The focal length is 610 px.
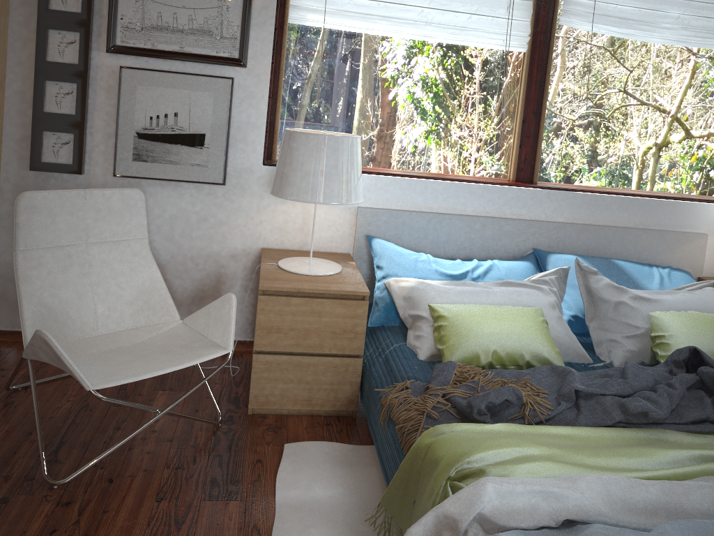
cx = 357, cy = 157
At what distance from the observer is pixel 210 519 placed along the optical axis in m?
1.75

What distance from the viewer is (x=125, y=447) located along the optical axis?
206 cm

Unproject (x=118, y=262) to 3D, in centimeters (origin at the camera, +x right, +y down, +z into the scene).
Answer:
(-95, 42, 242)

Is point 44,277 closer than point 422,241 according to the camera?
Yes

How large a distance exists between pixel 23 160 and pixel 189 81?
825 millimetres

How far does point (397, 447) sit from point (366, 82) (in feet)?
5.76

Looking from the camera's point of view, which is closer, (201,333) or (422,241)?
(201,333)

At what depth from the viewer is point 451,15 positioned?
10.0 feet

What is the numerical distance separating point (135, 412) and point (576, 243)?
86.0 inches

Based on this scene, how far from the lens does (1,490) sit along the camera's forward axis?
178cm

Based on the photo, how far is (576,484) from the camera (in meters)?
1.40

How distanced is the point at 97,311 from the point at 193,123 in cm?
92

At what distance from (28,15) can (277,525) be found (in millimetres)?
2288

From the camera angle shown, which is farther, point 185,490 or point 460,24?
point 460,24

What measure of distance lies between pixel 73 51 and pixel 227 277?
1.24 metres

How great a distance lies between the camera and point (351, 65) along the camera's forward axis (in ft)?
10.00

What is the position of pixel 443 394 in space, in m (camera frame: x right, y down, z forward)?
(0.28, 0.76, 1.94)

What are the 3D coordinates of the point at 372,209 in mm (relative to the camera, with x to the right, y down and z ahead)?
(76, 253, 2945)

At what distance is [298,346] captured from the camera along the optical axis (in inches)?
92.2

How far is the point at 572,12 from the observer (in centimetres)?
312

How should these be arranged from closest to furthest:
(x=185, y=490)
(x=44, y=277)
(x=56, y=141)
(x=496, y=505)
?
(x=496, y=505) < (x=185, y=490) < (x=44, y=277) < (x=56, y=141)

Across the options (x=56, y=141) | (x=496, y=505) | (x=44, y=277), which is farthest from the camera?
(x=56, y=141)

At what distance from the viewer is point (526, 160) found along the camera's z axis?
3.21 meters
